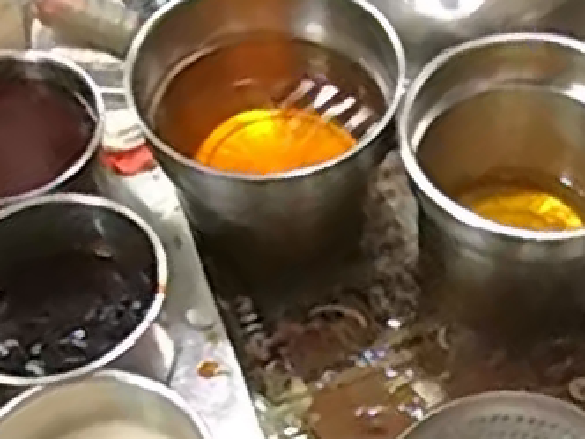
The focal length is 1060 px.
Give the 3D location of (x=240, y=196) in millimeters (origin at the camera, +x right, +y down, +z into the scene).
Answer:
(-43, -19, 912)

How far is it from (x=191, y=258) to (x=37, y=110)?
189 millimetres

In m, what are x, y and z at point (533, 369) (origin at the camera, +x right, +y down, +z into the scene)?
(0.220, 0.137, 0.952)

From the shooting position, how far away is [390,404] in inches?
36.31

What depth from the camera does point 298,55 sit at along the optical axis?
38.18 inches

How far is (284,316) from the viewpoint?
3.264 ft

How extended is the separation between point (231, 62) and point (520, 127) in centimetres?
26.8

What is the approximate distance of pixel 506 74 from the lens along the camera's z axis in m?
0.915

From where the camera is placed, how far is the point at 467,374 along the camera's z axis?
0.954 m

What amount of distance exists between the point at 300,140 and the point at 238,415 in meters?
0.240

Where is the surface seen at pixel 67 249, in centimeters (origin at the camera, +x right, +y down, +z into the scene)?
(-19.6, 2.7, 97.1)

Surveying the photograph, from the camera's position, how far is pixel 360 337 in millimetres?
969

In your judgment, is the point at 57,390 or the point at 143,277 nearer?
the point at 57,390

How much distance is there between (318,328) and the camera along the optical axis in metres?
0.981

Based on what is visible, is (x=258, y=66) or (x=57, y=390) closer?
(x=57, y=390)

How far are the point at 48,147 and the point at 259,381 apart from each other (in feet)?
0.967

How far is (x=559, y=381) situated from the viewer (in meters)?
0.948

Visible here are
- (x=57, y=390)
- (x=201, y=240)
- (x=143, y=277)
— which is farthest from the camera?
(x=201, y=240)

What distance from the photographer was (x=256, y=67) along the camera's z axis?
981 mm

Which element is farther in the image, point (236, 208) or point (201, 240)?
point (201, 240)

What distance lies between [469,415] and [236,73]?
1.221 ft

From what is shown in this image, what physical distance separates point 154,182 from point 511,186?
0.344 m

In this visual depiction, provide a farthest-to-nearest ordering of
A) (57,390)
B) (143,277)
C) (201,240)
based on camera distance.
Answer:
(201,240) → (143,277) → (57,390)
